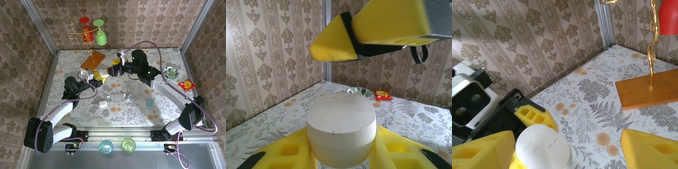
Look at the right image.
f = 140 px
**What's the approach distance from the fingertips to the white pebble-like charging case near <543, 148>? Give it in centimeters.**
2.0 centimeters.

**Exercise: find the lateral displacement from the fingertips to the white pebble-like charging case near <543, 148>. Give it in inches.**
0.9 inches left.

